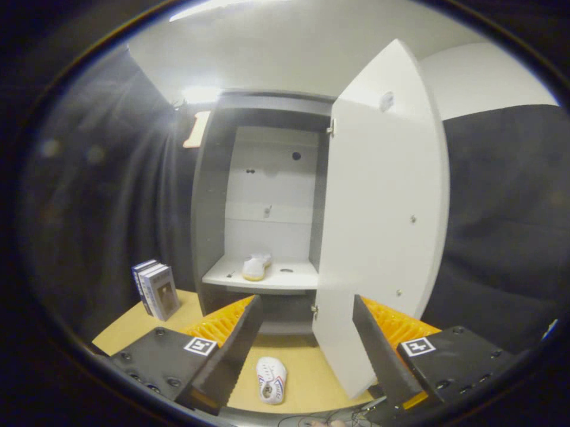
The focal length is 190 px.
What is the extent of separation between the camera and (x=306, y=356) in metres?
0.483

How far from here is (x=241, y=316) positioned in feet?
0.359

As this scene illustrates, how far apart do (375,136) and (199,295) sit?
0.593 m

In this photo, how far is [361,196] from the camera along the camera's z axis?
0.307 metres

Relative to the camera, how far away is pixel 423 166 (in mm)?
166

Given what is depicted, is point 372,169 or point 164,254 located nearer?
point 372,169

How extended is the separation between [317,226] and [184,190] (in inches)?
29.74

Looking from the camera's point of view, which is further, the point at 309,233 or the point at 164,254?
the point at 164,254

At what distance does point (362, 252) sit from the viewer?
287mm

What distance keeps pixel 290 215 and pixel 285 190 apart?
0.386ft

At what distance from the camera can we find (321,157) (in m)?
0.708

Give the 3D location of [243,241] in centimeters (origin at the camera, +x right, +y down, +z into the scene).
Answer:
(-16.7, 12.7, 76.0)

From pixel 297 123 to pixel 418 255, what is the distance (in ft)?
2.128

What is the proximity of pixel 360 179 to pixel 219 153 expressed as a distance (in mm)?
466

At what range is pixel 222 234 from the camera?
71.7 cm

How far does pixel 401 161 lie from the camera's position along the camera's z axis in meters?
0.203

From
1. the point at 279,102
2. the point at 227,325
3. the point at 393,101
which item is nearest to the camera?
the point at 227,325

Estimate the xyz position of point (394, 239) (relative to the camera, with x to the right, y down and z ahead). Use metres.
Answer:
(0.134, 0.036, 0.210)

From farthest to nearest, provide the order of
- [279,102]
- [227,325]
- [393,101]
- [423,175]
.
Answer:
[279,102]
[393,101]
[423,175]
[227,325]

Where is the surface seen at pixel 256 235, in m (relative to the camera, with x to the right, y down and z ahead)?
(-0.113, 0.100, 0.763)

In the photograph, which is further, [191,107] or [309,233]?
[191,107]

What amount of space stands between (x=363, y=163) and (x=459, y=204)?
0.867 metres

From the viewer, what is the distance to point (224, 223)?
740mm
